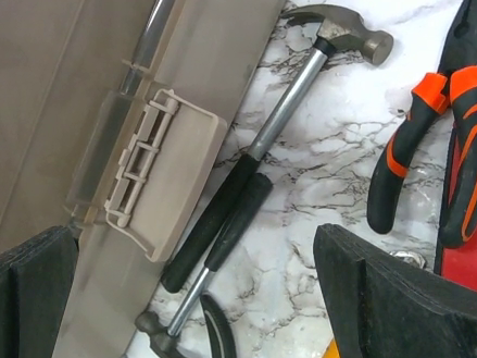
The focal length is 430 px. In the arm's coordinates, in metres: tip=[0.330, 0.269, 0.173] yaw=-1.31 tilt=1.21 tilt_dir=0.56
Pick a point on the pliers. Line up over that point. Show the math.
Pliers: at (461, 86)
Going straight down, the gripper lands at: (354, 254)
Offset right in the picture ~ 0.075 m
Offset up in the picture ~ 0.082 m
Picture right, in the arm's axes = (cos(yaw), sin(yaw)) = (cos(-1.31), sin(-1.31)) = (0.258, -0.966)
Picture up, in the arm's axes = (-sin(yaw), cos(yaw)) = (0.966, 0.258)
Move = offset right * picture right + offset up * picture up = 0.075 * (0.258, -0.966) + 0.082 * (0.966, 0.258) = (0.099, -0.051) m
New position = tip + move = (0.330, 0.269) + (0.099, -0.051) = (0.429, 0.218) m
Distance to move = sqrt(0.099**2 + (-0.051)**2) = 0.111 m
Lined up already (within 0.02 m)? 0.111 >= 0.02, so no
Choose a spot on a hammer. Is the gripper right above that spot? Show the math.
Hammer: at (342, 32)
Going straight down, the gripper lands at: (354, 254)
Offset right in the picture ~ 0.014 m (measured parallel to the ground, though from here the point appears left of the landing spot)
Offset up in the picture ~ 0.140 m
Picture right, in the arm's axes = (cos(yaw), sin(yaw)) = (cos(-1.31), sin(-1.31)) = (0.258, -0.966)
Picture up, in the arm's axes = (-sin(yaw), cos(yaw)) = (0.966, 0.258)
Move = offset right * picture right + offset up * picture up = 0.014 * (0.258, -0.966) + 0.140 * (0.966, 0.258) = (0.139, 0.023) m
New position = tip + move = (0.330, 0.269) + (0.139, 0.023) = (0.469, 0.292) m
Distance to move = sqrt(0.139**2 + 0.023**2) = 0.141 m
Lined up (within 0.02 m)? 0.141 >= 0.02, so no
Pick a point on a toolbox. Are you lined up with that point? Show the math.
Toolbox: at (70, 59)
Going straight down, the gripper lands at: (354, 254)
Offset right in the picture ~ -0.091 m
Offset up in the picture ~ 0.102 m
Picture right, in the arm's axes = (cos(yaw), sin(yaw)) = (cos(-1.31), sin(-1.31)) = (0.258, -0.966)
Picture up, in the arm's axes = (-sin(yaw), cos(yaw)) = (0.966, 0.258)
Move = offset right * picture right + offset up * picture up = -0.091 * (0.258, -0.966) + 0.102 * (0.966, 0.258) = (0.075, 0.114) m
New position = tip + move = (0.330, 0.269) + (0.075, 0.114) = (0.405, 0.383) m
Distance to move = sqrt(0.075**2 + 0.114**2) = 0.136 m
Lined up (within 0.02 m)? 0.136 >= 0.02, so no
